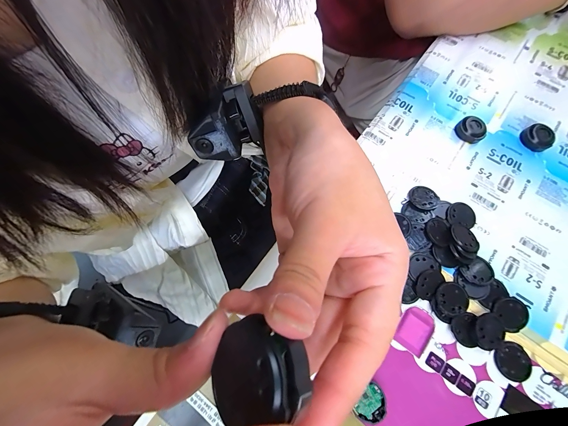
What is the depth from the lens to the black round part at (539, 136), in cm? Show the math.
Edge pixels: (519, 137), (555, 137)
True size parallel to the image plane ≈ 4.1 cm
Size in pixels = 555 − 519 = 36 px
Focal length ≈ 250 px
Distance from the camera = focal length × true size ÷ size in pixels = 250 × 4.1 ÷ 36 = 28.5 cm
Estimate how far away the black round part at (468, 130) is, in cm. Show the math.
Edge pixels: (454, 130), (486, 130)
True size parallel to the image plane ≈ 3.8 cm
Size in pixels = 486 − 454 = 32 px
Distance from the camera = focal length × true size ÷ size in pixels = 250 × 3.8 ÷ 32 = 29.7 cm
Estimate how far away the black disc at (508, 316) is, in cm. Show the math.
Edge pixels: (499, 299), (522, 328)
True size parallel to the image plane ≈ 3.4 cm
Size in pixels = √((522 − 499)² + (328 − 299)²) = 37 px
Distance from the camera = focal length × true size ÷ size in pixels = 250 × 3.4 ÷ 37 = 23.0 cm
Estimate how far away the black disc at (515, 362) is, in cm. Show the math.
Edge pixels: (501, 344), (526, 380)
True size parallel to the image plane ≈ 3.8 cm
Size in pixels = √((526 − 501)² + (380 − 344)²) = 44 px
Distance from the camera = focal length × true size ÷ size in pixels = 250 × 3.8 ÷ 44 = 21.6 cm
